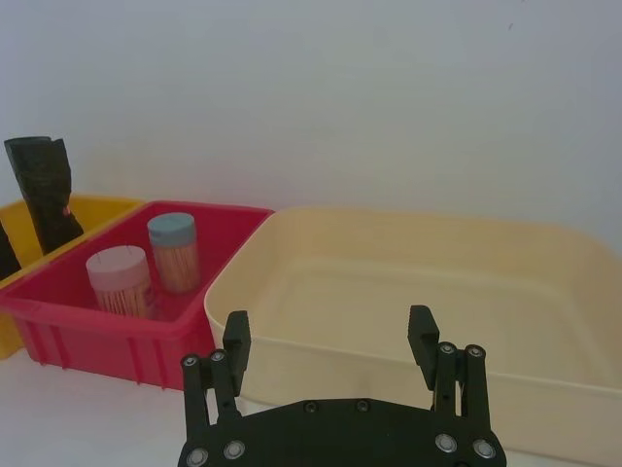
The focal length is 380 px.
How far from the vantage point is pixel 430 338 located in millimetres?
153

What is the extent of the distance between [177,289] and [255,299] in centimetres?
9.9

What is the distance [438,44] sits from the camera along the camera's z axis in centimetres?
39.9

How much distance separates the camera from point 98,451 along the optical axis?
271 mm

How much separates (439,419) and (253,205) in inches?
18.58

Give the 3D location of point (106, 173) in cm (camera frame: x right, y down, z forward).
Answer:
(-33.4, -9.7, 61.4)

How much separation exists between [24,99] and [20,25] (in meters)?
0.106

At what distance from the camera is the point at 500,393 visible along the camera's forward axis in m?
0.224

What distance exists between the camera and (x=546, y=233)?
1.356ft

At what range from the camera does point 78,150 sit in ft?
1.993

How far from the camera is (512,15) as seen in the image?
370 mm

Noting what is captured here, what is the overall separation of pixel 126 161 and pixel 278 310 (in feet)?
1.216

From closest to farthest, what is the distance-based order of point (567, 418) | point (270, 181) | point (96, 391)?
point (567, 418) → point (96, 391) → point (270, 181)

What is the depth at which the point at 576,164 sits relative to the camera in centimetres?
41.4

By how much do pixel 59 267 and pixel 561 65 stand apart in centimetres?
52.7

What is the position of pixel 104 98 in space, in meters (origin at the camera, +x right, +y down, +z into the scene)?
(-0.302, -0.195, 0.549)

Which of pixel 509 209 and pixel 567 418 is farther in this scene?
pixel 509 209

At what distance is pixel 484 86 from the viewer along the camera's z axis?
0.405 m

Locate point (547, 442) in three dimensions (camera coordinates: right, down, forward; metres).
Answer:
(0.148, 0.131, 0.238)

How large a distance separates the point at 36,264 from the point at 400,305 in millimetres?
358

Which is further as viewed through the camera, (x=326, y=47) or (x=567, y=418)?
(x=326, y=47)

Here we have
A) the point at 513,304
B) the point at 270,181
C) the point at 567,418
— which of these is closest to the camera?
the point at 567,418

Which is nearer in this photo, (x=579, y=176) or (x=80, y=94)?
(x=579, y=176)
